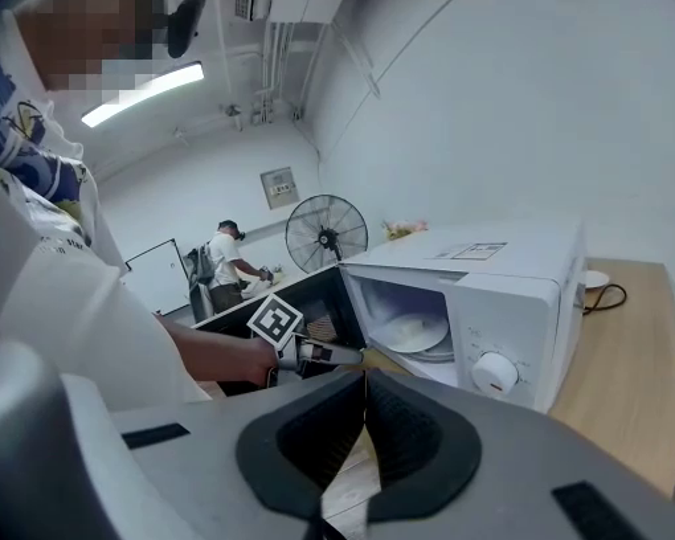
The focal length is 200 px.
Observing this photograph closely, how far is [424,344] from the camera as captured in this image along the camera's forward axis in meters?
0.359

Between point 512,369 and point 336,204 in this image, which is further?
point 336,204

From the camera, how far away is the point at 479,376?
13.5 centimetres

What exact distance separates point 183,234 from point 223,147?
4.322 ft

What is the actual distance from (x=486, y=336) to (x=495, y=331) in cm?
1.3

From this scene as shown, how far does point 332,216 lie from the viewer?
1788mm

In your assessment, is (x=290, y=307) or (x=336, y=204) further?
(x=336, y=204)

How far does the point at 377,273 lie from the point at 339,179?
7.640ft

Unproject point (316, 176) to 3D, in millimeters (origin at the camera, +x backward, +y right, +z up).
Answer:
(-2882, -333, 1405)

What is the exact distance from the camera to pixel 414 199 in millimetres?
1339

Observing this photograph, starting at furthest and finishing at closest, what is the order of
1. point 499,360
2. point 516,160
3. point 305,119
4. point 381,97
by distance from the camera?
point 305,119
point 381,97
point 516,160
point 499,360

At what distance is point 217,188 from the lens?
2.478 metres

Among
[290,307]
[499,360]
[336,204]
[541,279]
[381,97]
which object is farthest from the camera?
[336,204]

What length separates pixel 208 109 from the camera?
1.947 m

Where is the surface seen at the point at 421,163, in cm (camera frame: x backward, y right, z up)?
(-115.5, 54.0, 71.2)

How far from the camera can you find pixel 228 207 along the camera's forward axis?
2.543 metres

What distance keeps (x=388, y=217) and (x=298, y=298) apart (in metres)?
1.485

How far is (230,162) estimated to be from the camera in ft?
8.190

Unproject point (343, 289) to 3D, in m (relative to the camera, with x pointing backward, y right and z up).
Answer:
(-0.478, 0.014, -0.046)

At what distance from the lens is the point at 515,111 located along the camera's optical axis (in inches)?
20.37

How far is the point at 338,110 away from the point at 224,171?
1727 mm

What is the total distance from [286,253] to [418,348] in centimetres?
264.2

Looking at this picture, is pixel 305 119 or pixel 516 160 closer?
pixel 516 160
